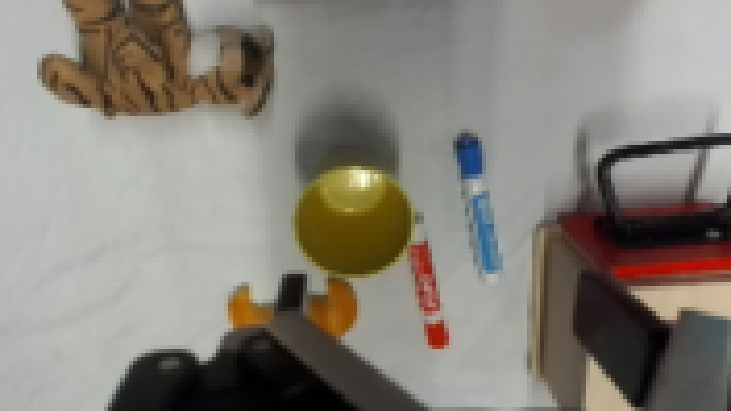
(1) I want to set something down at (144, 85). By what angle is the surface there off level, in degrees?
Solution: 28°
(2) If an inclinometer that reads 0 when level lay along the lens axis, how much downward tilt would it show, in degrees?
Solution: 70°
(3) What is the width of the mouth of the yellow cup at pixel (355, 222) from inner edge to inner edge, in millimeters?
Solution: 67 millimetres
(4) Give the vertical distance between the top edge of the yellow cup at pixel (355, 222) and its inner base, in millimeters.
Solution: 66 millimetres
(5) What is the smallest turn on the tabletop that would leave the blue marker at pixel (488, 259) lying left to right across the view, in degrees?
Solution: 75°
